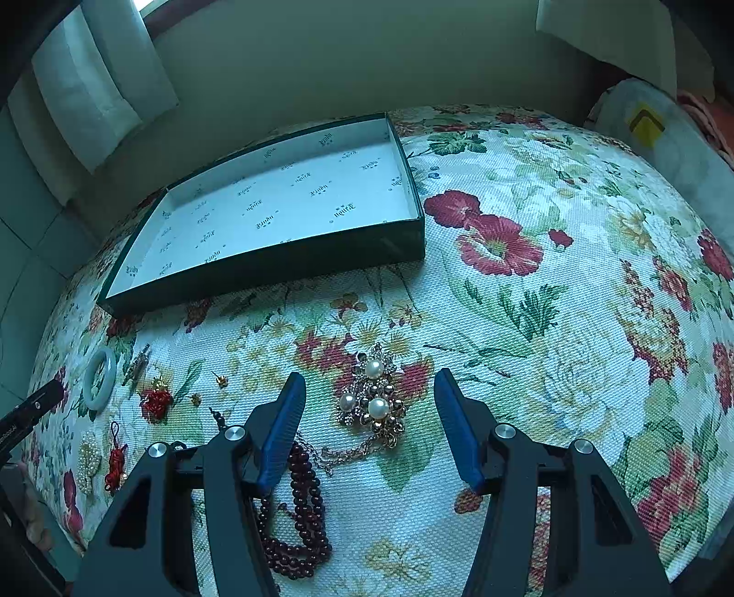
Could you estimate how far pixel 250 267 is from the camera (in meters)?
0.18

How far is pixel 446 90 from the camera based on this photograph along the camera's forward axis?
426mm

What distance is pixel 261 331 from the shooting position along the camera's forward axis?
0.572ft

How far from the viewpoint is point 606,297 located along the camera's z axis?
0.457 ft

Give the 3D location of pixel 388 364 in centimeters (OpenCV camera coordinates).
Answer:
(1.0, 3.0, 14.7)

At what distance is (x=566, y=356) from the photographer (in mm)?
128

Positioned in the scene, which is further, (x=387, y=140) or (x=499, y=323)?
(x=387, y=140)

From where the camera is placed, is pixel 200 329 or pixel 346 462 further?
pixel 200 329

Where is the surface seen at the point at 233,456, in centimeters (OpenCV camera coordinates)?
(-3.8, 4.2, 6.4)

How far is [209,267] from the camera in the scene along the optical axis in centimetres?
17.0

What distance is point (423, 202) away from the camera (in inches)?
8.53

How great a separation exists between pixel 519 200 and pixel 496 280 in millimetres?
95

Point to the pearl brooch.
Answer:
[374, 399]

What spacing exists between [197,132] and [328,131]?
386 millimetres

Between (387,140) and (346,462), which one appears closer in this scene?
(346,462)

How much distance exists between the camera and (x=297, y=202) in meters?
0.25

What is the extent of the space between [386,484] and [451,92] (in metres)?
0.62

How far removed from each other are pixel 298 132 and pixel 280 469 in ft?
1.10
